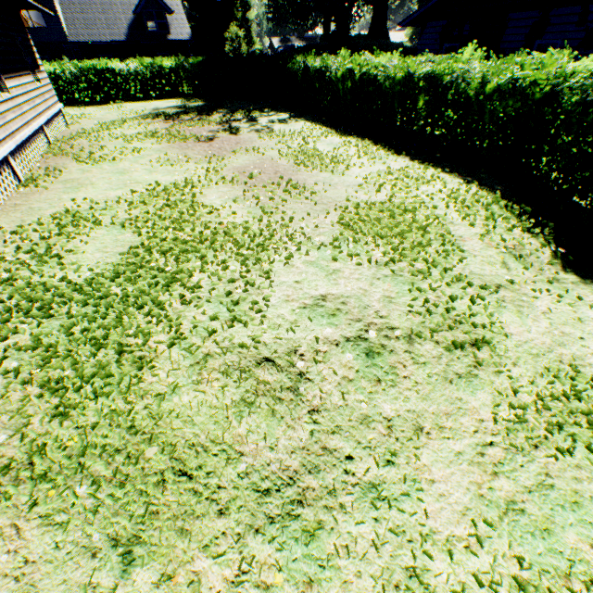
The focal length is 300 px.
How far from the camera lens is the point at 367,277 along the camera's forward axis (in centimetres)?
452

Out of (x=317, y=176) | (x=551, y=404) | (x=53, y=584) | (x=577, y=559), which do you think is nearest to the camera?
(x=53, y=584)

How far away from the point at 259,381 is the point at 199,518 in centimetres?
134

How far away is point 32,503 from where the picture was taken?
2.54 meters

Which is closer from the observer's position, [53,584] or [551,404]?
[53,584]

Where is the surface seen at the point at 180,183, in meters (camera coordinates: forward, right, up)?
(7.70, -3.02, 2.92)

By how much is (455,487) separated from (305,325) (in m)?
2.31

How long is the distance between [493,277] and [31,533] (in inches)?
253

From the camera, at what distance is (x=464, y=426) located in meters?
3.48

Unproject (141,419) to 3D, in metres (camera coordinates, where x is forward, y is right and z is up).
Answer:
(2.92, -1.53, -1.21)

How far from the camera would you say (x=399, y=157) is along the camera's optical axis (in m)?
9.10

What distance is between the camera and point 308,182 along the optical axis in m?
7.53

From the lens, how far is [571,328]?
4.48 metres

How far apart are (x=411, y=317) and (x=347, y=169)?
557 centimetres

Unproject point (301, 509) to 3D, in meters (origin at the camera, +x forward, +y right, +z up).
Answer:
(2.90, 0.05, -2.08)

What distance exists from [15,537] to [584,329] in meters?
7.17

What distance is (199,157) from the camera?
10094 millimetres

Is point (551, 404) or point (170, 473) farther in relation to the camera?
point (551, 404)

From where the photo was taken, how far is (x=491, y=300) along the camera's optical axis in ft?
14.9

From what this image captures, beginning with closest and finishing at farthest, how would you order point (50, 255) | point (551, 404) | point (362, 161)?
point (551, 404)
point (50, 255)
point (362, 161)

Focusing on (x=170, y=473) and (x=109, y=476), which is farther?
(x=170, y=473)

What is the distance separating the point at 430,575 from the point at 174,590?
216 centimetres

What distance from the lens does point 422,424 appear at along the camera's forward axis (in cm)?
343
